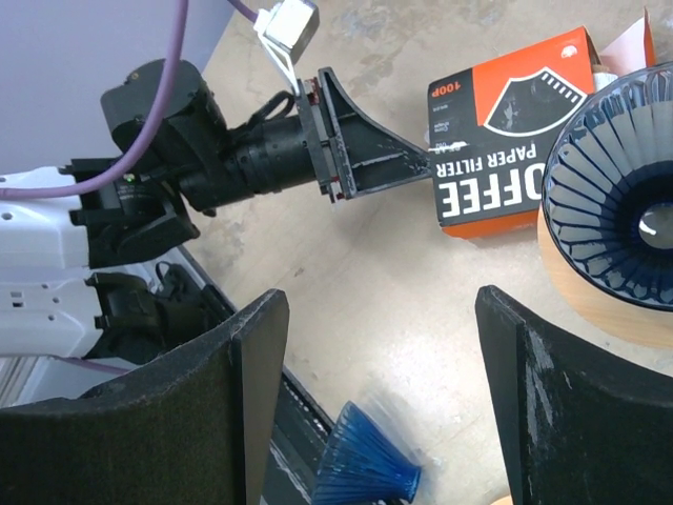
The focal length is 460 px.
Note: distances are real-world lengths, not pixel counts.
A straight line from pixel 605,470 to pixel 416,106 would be 43.8 centimetres long.
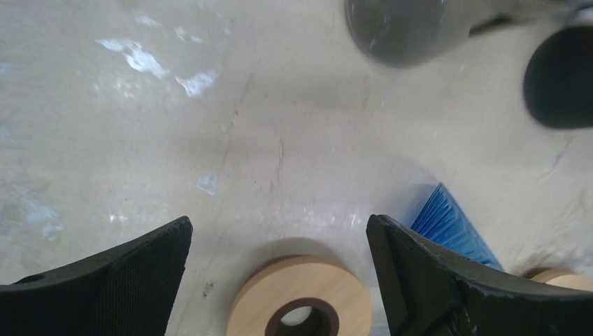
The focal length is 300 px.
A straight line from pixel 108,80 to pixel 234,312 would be 18.1 centimetres long.
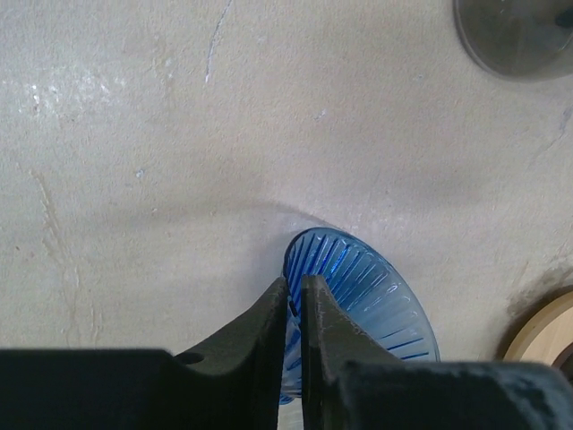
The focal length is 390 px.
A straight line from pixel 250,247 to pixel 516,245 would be 17.2 centimetres long.
